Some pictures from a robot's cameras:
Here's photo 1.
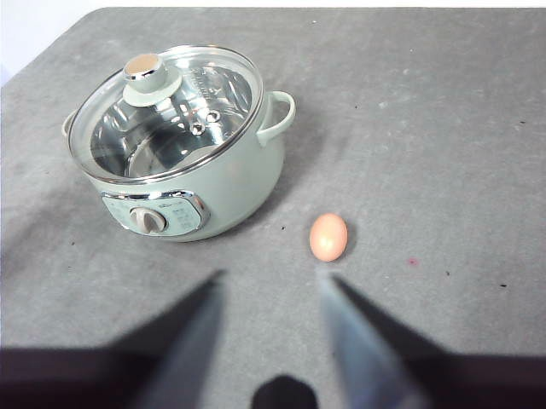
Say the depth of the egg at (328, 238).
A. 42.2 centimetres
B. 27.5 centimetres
A
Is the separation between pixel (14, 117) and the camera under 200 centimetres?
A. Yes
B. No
A
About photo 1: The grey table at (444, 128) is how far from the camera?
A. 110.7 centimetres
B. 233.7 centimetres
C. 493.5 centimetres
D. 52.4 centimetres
D
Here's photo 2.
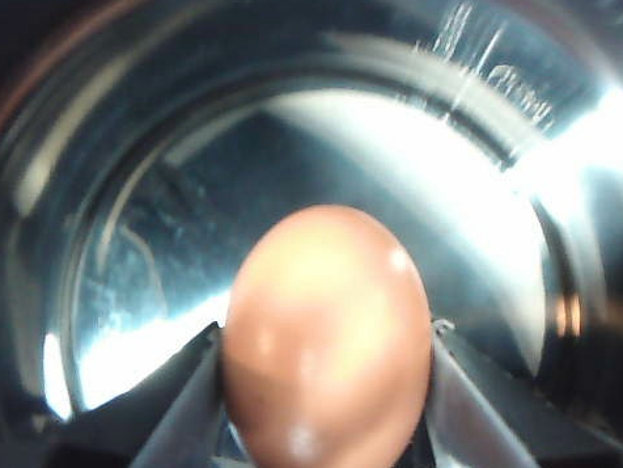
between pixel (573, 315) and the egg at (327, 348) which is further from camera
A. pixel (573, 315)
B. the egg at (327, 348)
A
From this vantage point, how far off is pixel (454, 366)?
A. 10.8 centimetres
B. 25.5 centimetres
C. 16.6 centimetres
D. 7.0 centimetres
A
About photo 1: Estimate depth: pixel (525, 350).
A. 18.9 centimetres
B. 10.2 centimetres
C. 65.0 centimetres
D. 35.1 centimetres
D
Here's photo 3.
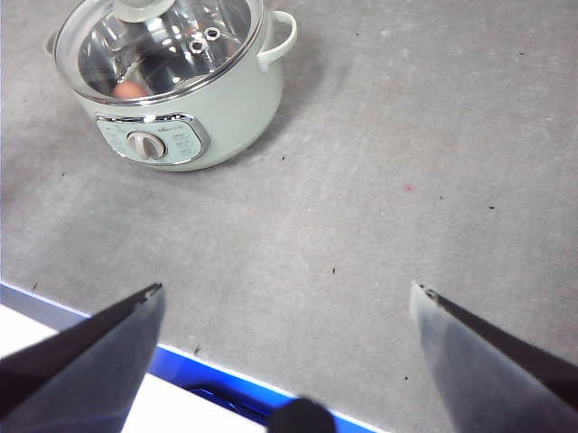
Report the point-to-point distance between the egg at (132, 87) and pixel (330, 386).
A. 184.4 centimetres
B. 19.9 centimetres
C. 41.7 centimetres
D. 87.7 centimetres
C
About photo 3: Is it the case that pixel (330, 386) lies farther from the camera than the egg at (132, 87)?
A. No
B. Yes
A
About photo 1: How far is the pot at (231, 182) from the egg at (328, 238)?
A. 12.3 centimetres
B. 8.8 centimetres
A
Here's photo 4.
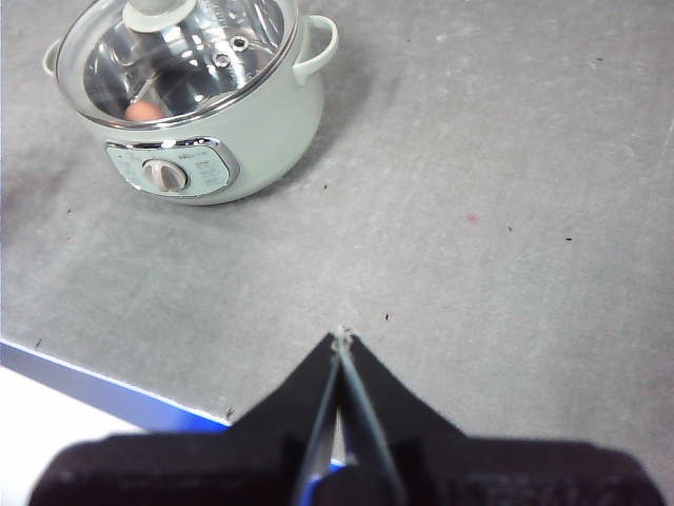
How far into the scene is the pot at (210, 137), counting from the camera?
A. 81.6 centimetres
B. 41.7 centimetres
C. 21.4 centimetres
B
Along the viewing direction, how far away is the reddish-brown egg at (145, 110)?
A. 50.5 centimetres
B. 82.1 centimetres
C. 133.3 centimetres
A
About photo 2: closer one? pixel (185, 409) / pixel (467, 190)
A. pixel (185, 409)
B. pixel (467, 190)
A
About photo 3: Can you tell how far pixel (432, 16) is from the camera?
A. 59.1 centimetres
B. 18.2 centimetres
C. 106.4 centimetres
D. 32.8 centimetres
A
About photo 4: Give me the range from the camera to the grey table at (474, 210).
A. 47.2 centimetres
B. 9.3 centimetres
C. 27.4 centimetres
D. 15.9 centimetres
A
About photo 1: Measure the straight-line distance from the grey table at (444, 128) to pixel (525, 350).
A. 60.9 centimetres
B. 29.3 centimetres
B
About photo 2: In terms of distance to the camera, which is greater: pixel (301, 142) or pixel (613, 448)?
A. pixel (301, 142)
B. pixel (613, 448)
A
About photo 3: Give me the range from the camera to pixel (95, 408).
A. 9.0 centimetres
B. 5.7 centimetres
A
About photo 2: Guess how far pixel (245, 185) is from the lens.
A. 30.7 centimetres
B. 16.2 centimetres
B
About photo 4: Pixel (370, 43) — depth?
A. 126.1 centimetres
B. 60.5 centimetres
B
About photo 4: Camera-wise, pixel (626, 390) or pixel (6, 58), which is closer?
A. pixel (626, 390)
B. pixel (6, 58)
A
